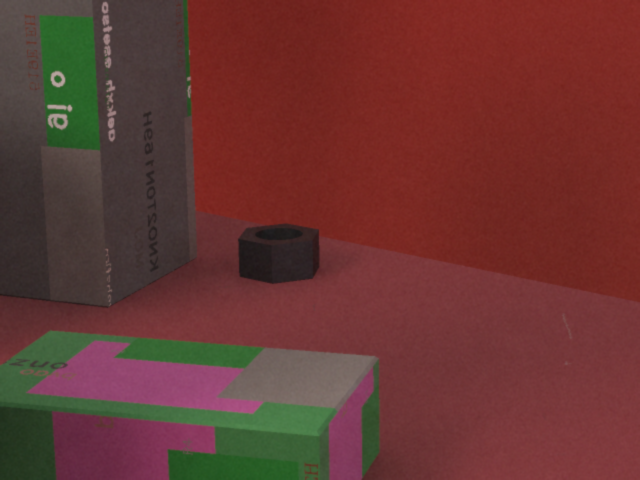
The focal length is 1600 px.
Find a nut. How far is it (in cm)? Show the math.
Pixel: (279, 253)
Endpoints: (239, 255), (318, 252)
Apparent span = √((318 − 239)² + (255 − 252)²) = 79 px
Actual span ≈ 2.7 cm
Distance from the camera = focal length × actual span ÷ apparent span = 1600 × 2.7 ÷ 79 = 54.7 cm
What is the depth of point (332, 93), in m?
0.917
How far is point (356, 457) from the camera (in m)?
0.373
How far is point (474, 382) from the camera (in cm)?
44.4
